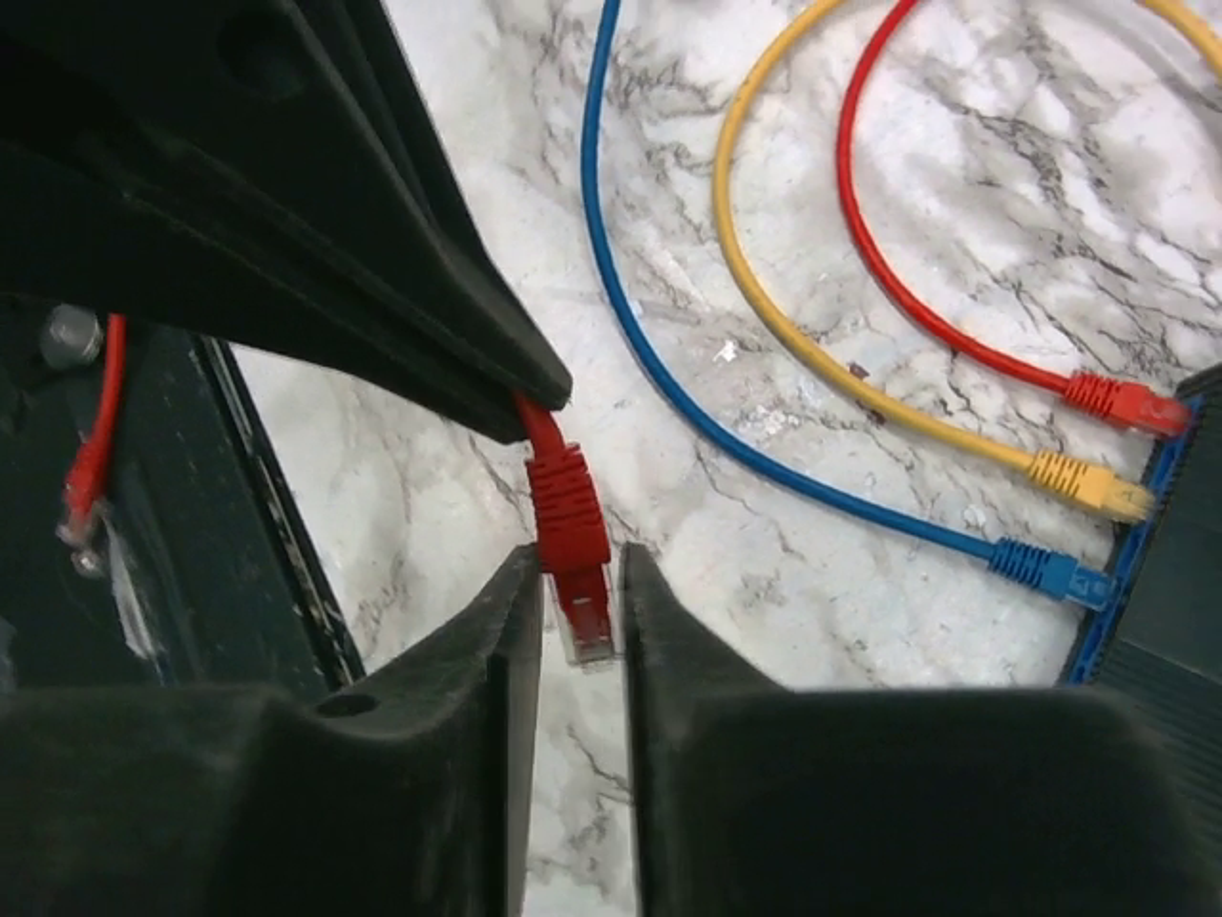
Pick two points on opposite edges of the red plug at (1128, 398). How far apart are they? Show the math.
Physical size ≈ 1.4 cm
Edges: (1122, 427), (1132, 382)
Apparent size = sqrt((1132 - 1122)^2 + (427 - 382)^2) = 46 px
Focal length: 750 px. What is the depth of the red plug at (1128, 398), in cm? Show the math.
Distance from the camera = focal length * physical size / apparent size = 750 * 1.4 / 46 = 22.8 cm
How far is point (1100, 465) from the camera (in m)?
0.24
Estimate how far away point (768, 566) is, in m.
0.26
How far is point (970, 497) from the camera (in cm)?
24.8
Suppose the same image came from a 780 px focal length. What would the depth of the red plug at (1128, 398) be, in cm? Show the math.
Distance from the camera = focal length * physical size / apparent size = 780 * 1.4 / 46 = 23.7 cm
